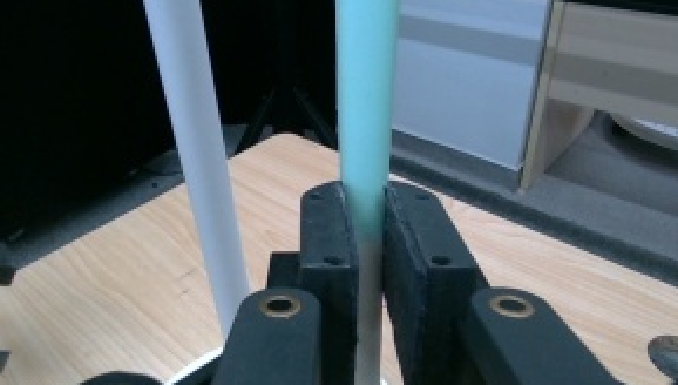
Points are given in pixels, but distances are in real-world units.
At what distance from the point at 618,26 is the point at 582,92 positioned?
0.612 feet

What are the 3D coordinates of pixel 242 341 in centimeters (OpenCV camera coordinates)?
(-1.2, 1.8, 6.2)

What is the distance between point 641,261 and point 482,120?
1.907 feet

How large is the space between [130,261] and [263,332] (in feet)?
1.72

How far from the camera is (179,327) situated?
1.513ft

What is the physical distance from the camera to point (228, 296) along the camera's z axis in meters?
0.25

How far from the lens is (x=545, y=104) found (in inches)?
57.56

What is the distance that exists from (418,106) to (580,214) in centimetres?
59.8

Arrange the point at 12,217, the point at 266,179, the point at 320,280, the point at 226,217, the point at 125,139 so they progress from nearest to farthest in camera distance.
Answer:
the point at 320,280 → the point at 226,217 → the point at 266,179 → the point at 12,217 → the point at 125,139

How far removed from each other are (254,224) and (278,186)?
7.8 cm

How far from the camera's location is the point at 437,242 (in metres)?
0.08

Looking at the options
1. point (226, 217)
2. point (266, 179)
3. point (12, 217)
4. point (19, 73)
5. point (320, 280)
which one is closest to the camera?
point (320, 280)

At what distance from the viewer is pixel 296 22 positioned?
1.54 meters

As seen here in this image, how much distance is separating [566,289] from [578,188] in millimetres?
1229

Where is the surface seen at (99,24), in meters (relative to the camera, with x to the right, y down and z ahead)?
(-0.684, -0.480, 1.427)

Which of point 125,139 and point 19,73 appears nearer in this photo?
point 19,73

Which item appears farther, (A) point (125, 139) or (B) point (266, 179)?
(A) point (125, 139)

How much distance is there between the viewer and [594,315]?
1.498ft

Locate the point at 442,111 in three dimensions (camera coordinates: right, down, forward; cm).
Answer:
(33.3, -26.2, 166.4)

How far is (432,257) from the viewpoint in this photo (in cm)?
7.7

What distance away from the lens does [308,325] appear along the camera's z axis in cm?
6.6

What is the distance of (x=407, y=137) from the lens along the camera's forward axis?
5.914ft
